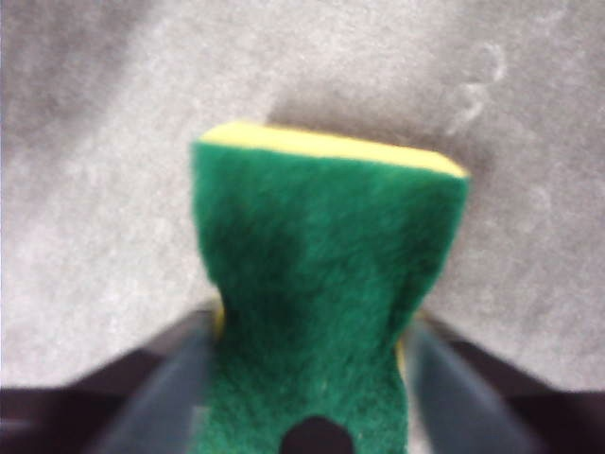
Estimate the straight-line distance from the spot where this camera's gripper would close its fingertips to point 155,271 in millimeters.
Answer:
60

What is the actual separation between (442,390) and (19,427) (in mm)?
81

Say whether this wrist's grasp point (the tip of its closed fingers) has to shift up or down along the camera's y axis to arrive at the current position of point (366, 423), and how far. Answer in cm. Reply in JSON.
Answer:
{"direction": "down", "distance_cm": 2.9}

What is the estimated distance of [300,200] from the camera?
112 millimetres

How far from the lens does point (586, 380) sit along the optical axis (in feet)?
0.452

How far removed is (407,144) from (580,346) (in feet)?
0.280

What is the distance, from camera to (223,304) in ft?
0.393

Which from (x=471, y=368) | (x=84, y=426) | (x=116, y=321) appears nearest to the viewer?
(x=84, y=426)

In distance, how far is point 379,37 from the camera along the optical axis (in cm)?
13.4

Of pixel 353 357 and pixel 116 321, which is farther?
pixel 116 321

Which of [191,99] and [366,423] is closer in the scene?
[366,423]

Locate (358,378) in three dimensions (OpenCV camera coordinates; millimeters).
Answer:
(13, 42, 117)

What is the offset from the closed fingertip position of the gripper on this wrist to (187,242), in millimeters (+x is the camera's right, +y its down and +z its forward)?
(-43, -20, 18)

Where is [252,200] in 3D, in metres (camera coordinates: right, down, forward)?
(-0.015, -0.007, 0.112)

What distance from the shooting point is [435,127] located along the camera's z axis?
13.5 cm

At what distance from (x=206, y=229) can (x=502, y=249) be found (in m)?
0.092

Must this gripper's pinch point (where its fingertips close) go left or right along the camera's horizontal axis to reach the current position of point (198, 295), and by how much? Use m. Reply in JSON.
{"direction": "left", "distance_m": 0.040}

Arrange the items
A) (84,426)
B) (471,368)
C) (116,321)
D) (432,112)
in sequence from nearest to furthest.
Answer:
(84,426) → (471,368) → (432,112) → (116,321)

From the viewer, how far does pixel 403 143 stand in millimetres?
137

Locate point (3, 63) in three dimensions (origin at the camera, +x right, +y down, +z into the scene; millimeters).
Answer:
(-111, -58, 153)

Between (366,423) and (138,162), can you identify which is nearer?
(366,423)

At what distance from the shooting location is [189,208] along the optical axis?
150mm

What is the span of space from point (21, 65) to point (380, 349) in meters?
0.157

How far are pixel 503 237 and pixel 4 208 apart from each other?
0.178 metres

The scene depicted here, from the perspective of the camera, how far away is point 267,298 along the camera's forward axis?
0.115 m

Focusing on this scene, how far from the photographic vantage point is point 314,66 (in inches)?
5.42

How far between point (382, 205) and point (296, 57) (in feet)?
0.198
